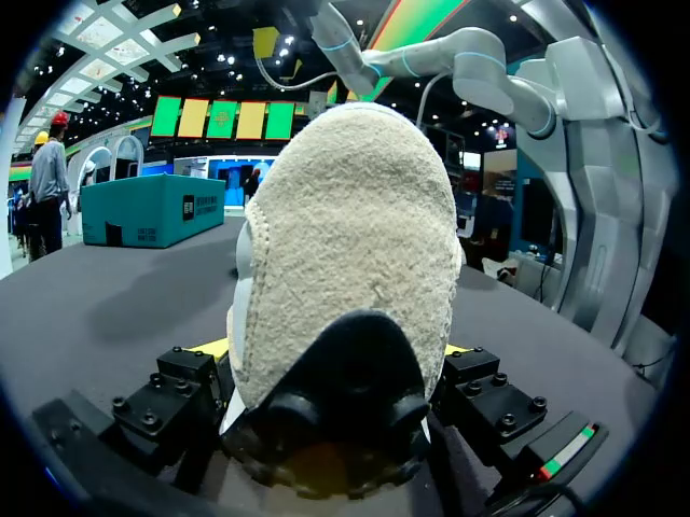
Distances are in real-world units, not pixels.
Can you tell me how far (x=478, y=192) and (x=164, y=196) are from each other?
5201 millimetres

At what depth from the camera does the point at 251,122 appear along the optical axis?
4.32m

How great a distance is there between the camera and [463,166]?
232.8 cm

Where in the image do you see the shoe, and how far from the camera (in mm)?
(346, 269), 58 mm

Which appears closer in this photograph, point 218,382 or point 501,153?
point 218,382

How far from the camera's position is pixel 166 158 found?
4.05 meters

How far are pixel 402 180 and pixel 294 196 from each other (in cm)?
3.1

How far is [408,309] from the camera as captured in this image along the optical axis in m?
0.06

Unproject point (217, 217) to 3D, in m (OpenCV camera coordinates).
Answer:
(-0.358, -0.121, 0.604)

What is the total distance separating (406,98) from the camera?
420.2 cm

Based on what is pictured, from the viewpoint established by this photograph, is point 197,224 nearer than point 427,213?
No

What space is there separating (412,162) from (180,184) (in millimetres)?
471

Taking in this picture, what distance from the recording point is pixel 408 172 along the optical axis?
0.205 ft

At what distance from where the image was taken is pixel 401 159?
0.06 meters

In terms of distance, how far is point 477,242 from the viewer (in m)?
3.30

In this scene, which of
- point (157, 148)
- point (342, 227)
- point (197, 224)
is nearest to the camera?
point (342, 227)

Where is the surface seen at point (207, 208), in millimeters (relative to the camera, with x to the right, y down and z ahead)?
(-345, -131, 525)

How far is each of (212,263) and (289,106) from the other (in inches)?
216.02
